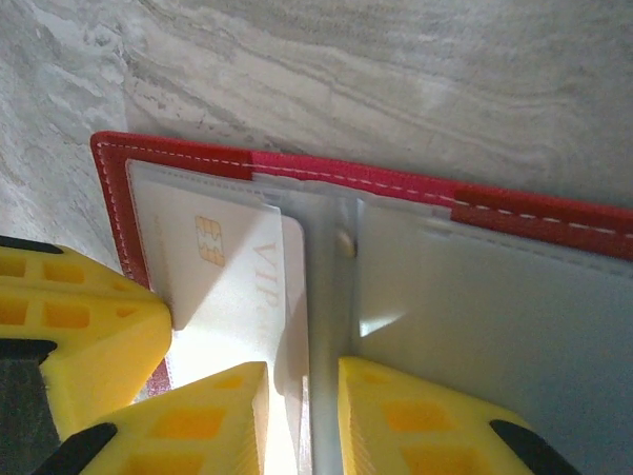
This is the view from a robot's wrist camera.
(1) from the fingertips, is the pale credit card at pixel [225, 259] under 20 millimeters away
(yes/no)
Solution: No.
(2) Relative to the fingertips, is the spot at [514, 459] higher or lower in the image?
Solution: Lower.
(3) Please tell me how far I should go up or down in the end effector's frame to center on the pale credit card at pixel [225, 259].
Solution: Up by 22 millimeters.
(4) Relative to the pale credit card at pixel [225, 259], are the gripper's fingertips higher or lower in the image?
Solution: Lower.
